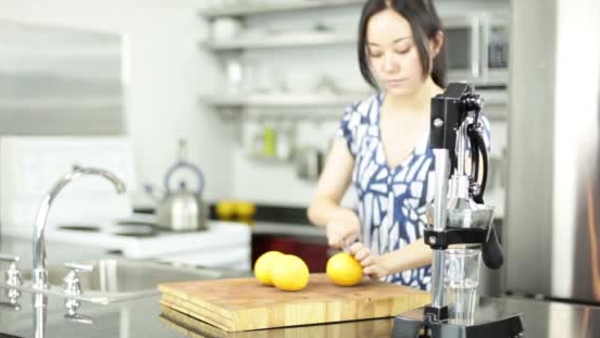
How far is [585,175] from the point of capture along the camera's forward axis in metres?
3.24

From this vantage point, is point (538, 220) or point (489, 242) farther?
point (538, 220)

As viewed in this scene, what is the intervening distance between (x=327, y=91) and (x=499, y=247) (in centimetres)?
297

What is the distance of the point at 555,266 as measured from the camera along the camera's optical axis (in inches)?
131

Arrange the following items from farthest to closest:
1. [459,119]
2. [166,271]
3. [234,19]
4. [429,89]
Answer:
[234,19]
[166,271]
[429,89]
[459,119]

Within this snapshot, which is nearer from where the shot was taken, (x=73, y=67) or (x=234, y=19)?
(x=73, y=67)

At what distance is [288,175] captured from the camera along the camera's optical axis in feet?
16.4

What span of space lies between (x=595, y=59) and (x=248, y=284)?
167 centimetres

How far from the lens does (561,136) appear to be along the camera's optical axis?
3.29m

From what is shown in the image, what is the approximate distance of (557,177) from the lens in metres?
3.30

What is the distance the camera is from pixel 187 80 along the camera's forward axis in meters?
4.87

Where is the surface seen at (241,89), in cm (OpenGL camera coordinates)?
(-30, 41, -506)

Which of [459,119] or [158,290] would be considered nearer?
[459,119]

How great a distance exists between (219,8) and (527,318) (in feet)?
10.3

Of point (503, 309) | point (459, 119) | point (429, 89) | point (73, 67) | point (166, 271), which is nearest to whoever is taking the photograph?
point (459, 119)

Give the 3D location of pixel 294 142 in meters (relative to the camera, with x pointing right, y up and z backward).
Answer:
(-0.03, 0.13, -4.95)

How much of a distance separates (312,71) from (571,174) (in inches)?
72.8

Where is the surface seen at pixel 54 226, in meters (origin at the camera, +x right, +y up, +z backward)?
(-0.99, -0.23, -3.95)

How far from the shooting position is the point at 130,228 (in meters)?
3.90

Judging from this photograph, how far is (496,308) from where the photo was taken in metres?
1.89

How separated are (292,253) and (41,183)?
1092mm

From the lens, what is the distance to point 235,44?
188 inches

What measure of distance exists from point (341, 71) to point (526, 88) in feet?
5.05
